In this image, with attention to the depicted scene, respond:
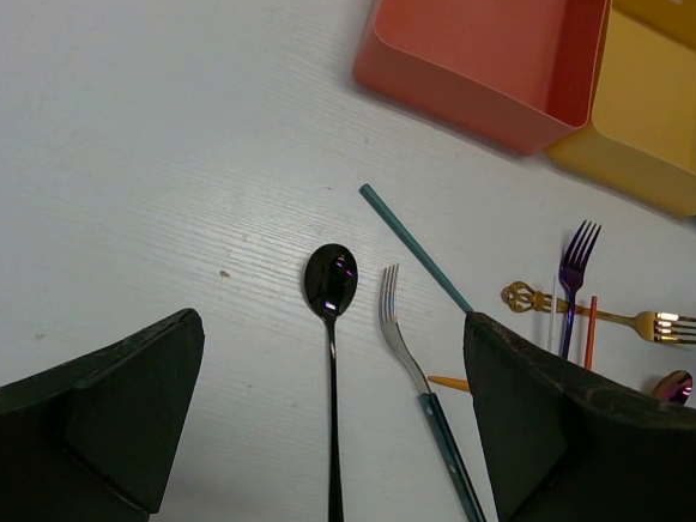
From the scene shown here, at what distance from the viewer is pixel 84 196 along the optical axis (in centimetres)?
31.4

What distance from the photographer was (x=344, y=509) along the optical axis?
0.325 m

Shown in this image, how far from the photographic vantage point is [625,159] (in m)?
0.389

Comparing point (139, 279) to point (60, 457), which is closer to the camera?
point (60, 457)

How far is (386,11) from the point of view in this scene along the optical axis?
0.401m

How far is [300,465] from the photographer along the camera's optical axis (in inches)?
12.68

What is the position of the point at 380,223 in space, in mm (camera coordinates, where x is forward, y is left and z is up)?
(368, -25, 29)

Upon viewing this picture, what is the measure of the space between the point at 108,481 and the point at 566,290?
15.42 inches

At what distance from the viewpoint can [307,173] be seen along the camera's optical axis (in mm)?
359

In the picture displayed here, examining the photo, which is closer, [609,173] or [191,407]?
[191,407]

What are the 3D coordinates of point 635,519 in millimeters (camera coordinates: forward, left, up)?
(62, -39, -35)

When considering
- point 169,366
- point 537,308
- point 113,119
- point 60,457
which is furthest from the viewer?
point 537,308

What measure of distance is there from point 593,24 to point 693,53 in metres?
0.184

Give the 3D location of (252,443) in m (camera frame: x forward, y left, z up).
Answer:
(0.316, 0.065, -0.124)

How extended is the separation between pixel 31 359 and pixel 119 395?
0.811 feet

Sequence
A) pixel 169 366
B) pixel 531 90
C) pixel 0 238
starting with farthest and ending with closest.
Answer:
pixel 531 90 > pixel 0 238 > pixel 169 366

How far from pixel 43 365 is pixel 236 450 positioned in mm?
133

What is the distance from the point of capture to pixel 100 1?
0.339 m

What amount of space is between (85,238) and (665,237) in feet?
1.628

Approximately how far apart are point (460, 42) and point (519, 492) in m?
0.407

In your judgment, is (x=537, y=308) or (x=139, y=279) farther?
(x=537, y=308)

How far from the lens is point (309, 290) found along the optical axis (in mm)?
336

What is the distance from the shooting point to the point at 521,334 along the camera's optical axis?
0.386 m
